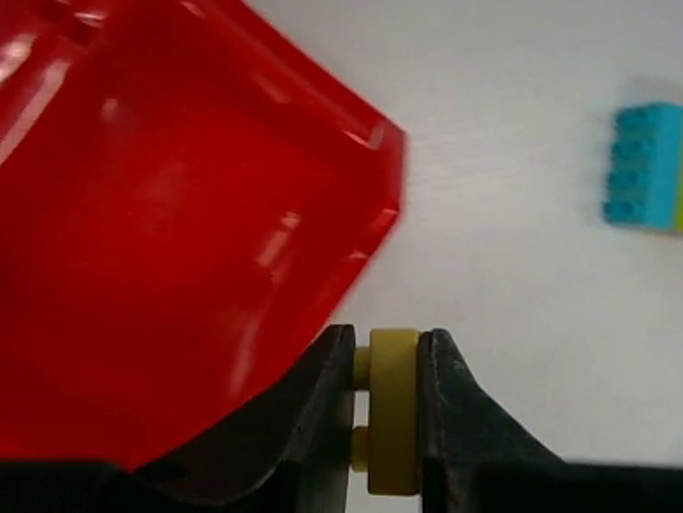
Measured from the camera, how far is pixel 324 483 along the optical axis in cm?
9.4

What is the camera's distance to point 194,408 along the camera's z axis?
300 mm

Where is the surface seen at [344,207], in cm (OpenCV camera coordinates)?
(0.2, -2.0, 28.4)

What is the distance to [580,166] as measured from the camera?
0.35 meters

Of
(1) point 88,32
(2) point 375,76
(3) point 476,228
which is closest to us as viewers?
(1) point 88,32

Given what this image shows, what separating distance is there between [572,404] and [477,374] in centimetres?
6.3

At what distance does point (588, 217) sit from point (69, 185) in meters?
0.25

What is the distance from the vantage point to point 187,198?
0.29m

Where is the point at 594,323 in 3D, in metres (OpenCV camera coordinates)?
(0.138, 0.037, 0.365)

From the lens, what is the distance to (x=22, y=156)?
21.3cm

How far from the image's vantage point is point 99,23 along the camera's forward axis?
210mm

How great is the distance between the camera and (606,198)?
360 millimetres

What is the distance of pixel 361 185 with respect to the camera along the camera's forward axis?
0.28 m

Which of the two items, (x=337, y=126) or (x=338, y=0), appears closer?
(x=337, y=126)

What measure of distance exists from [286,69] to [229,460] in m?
0.21

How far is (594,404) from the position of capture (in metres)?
0.37

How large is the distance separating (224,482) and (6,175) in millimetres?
175

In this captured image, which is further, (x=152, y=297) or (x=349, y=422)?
(x=152, y=297)

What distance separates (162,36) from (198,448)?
0.731 feet

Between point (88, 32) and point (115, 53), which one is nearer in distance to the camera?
point (88, 32)

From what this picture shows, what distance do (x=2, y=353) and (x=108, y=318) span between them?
1.57 inches

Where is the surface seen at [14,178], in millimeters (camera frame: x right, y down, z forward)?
(-102, -24, 226)

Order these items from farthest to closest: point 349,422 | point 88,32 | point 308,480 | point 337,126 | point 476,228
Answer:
point 476,228, point 337,126, point 88,32, point 349,422, point 308,480
